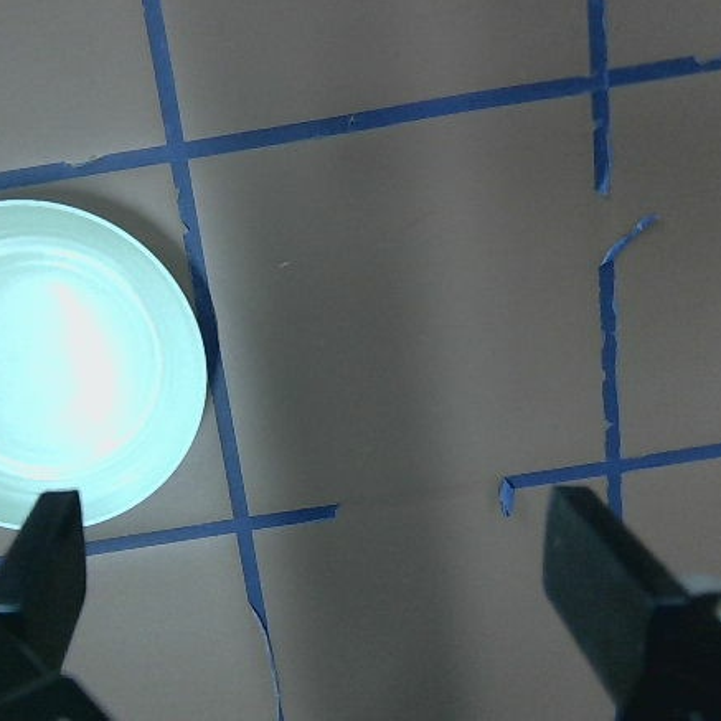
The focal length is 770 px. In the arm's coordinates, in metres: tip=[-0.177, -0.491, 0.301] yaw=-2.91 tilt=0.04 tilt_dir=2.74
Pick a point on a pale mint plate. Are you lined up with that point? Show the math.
Pale mint plate: pixel (33, 348)
Going straight down, the gripper lands at: (271, 269)
Offset right in the image ~ -0.141 m
Offset up in the image ~ -0.044 m
Image right, in the arm's axes = (cos(yaw), sin(yaw)) = (cos(-2.91), sin(-2.91)) = (-0.973, -0.230)
Image up, in the arm's axes = (-sin(yaw), cos(yaw)) = (0.230, -0.973)
Move = offset right * image right + offset up * image up = -0.141 * (-0.973, -0.230) + (-0.044) * (0.230, -0.973) = (0.127, 0.075) m
New position = tip + move = (-0.177, -0.491) + (0.127, 0.075) = (-0.050, -0.416) m
Distance to move = sqrt(0.127**2 + 0.075**2) = 0.147 m
Lined up (within 0.02 m)? 0.147 >= 0.02, so no
